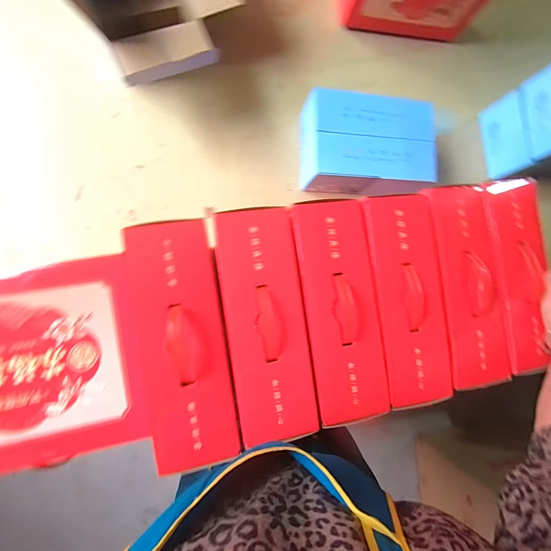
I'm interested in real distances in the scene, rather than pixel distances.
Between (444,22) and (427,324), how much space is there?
83.1cm

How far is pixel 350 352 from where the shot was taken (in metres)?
0.439

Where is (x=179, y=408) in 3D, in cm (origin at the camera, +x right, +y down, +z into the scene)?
(-12.9, 17.8, 38.7)

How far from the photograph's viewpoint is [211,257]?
1.348 feet

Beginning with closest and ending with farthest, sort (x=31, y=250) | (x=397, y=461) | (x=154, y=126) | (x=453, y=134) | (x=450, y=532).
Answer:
(x=450, y=532) → (x=31, y=250) → (x=154, y=126) → (x=453, y=134) → (x=397, y=461)

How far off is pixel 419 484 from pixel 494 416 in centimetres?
54.0

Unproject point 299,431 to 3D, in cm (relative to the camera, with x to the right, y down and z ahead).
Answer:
(3.5, 22.4, 41.4)

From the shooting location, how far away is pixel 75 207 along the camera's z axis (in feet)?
2.069

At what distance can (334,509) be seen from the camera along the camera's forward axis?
24.6 cm

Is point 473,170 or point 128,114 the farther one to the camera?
point 473,170

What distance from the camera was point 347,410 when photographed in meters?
0.433

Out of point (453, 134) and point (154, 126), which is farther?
point (453, 134)

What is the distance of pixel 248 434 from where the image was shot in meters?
0.405

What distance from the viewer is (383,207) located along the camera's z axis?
463mm

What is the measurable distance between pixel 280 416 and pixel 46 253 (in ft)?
1.924

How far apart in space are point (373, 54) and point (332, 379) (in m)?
0.890

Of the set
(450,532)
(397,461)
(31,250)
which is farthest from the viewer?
(397,461)

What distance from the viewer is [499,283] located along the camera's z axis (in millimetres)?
486

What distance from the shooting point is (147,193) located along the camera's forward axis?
2.202 feet

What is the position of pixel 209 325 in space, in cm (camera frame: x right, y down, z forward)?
(-9.3, 7.0, 40.7)

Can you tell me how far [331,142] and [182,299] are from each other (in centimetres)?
47.2

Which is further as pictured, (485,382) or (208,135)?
(208,135)

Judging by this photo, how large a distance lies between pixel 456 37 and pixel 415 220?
720 millimetres
